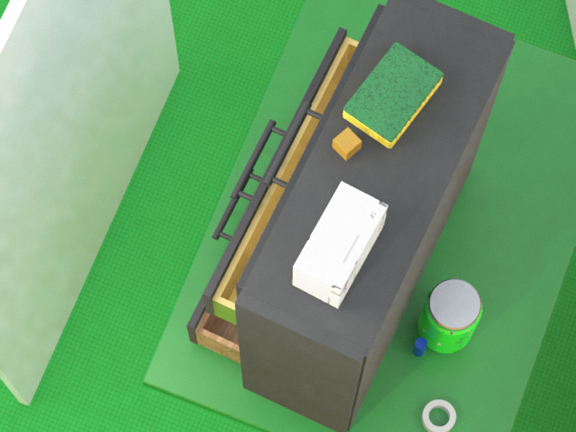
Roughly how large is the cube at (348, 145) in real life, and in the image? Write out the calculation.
Actual span ≈ 3.1 cm
Edge pixels: (338, 134), (355, 153)
Span in pixels = √((355 − 338)² + (153 − 134)²) = 25 px
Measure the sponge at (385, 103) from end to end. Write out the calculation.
Actual span ≈ 11.8 cm
Edge pixels: (364, 131), (421, 58)
Span in pixels = √((421 − 364)² + (131 − 58)²) = 93 px
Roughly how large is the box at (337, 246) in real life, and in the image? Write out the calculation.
Actual span ≈ 13.7 cm
Edge pixels: (311, 294), (366, 194)
Span in pixels = √((366 − 311)² + (294 − 194)²) = 114 px
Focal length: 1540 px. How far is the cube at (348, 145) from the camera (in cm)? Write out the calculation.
Distance from the camera = focal length × actual span ÷ span in pixels = 1540 × 3.1 ÷ 25 = 191.0 cm
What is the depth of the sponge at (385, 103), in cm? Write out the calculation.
Distance from the camera = focal length × actual span ÷ span in pixels = 1540 × 11.8 ÷ 93 = 195.4 cm
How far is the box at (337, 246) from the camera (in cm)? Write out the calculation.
Distance from the camera = focal length × actual span ÷ span in pixels = 1540 × 13.7 ÷ 114 = 185.1 cm
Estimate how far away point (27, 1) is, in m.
2.120
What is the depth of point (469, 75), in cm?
195.2
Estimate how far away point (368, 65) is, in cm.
195.5
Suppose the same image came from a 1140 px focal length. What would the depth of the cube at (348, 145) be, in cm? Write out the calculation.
Distance from the camera = focal length × actual span ÷ span in pixels = 1140 × 3.1 ÷ 25 = 141.4 cm
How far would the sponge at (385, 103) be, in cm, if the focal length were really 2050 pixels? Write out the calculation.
Distance from the camera = focal length × actual span ÷ span in pixels = 2050 × 11.8 ÷ 93 = 260.1 cm
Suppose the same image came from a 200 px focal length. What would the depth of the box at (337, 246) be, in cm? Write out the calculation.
Distance from the camera = focal length × actual span ÷ span in pixels = 200 × 13.7 ÷ 114 = 24.0 cm
